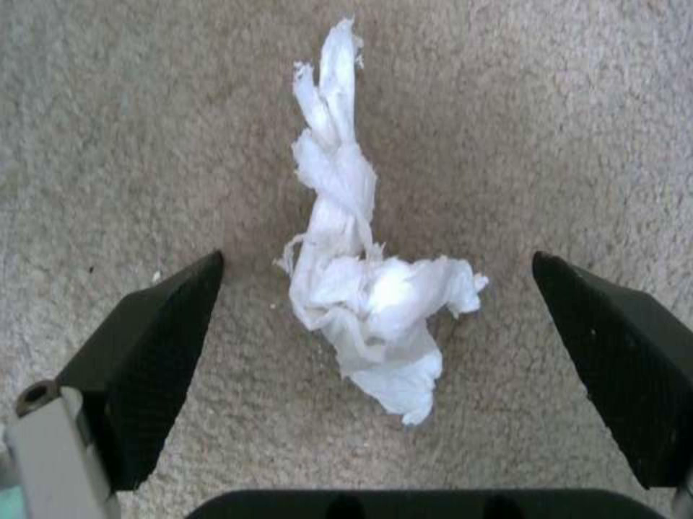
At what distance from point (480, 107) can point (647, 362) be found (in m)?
0.077

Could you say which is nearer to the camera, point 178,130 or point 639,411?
point 639,411

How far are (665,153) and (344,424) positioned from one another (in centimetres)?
14.4

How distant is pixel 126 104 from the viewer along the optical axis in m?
0.113

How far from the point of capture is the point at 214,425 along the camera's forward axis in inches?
4.90

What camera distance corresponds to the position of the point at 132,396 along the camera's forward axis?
0.243ft

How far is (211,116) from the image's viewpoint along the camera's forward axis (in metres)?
0.117

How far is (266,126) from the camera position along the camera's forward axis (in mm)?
119

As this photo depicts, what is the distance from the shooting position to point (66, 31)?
0.360 ft

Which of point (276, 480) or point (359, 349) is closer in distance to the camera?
point (359, 349)

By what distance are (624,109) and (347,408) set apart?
0.133m

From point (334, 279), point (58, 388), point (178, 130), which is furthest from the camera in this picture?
point (178, 130)

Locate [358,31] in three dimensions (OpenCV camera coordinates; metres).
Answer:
(0.004, -0.059, 0.120)

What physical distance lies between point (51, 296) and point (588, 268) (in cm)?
19.1

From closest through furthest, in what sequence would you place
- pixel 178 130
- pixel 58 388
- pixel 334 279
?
pixel 58 388
pixel 334 279
pixel 178 130

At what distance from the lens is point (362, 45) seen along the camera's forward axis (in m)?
0.118

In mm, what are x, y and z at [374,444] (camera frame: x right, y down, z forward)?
(10, 51, 130)

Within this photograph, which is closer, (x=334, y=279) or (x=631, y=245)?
(x=334, y=279)

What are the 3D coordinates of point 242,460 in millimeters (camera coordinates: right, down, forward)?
(-37, 54, 126)

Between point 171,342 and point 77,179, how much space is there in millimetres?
61

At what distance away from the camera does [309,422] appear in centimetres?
12.7

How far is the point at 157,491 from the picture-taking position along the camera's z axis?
0.124 m

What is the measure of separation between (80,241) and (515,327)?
0.505 feet
